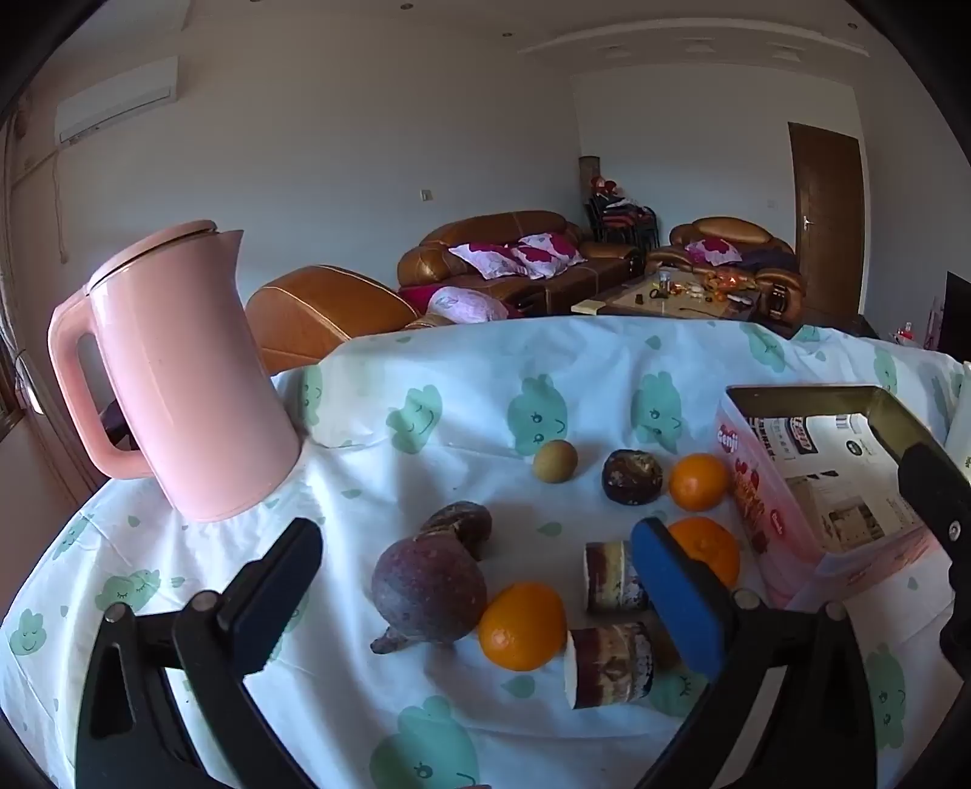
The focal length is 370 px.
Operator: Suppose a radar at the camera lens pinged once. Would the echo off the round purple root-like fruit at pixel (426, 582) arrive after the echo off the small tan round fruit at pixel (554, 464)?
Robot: No
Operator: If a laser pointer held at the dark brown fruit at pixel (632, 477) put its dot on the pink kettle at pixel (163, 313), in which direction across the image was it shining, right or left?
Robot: Left
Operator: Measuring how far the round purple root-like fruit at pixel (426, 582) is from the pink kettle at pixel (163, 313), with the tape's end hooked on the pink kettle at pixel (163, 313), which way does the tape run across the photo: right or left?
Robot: Right
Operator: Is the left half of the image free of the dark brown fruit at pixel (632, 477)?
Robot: Yes
